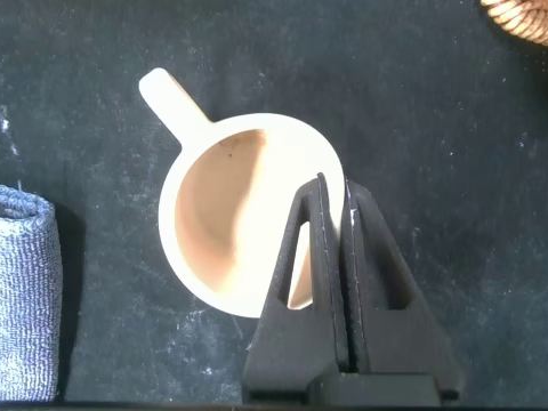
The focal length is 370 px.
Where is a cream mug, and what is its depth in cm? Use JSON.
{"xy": [252, 154], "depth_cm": 12.9}
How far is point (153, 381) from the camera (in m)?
0.157
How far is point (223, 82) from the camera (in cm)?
12.2
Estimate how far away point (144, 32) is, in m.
0.118
